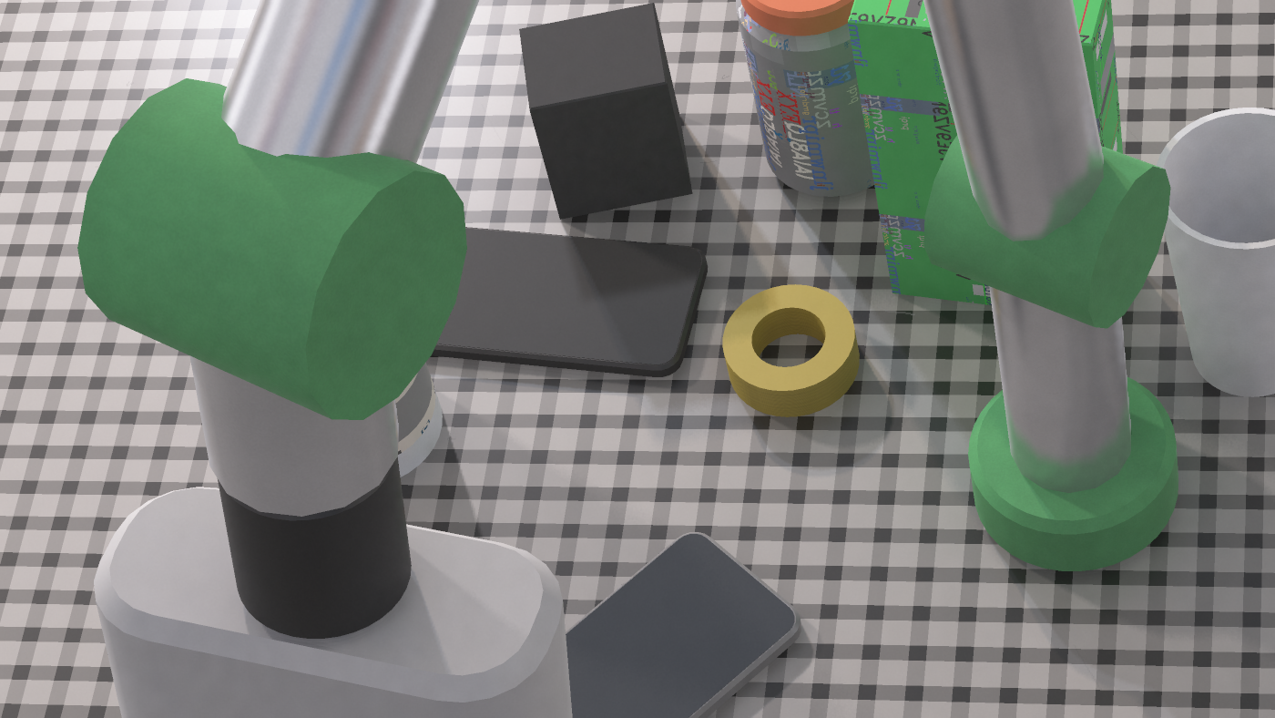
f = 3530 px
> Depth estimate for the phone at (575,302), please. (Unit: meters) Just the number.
1.56
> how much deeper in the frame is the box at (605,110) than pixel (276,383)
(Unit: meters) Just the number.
0.70
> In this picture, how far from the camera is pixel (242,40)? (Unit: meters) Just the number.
1.70
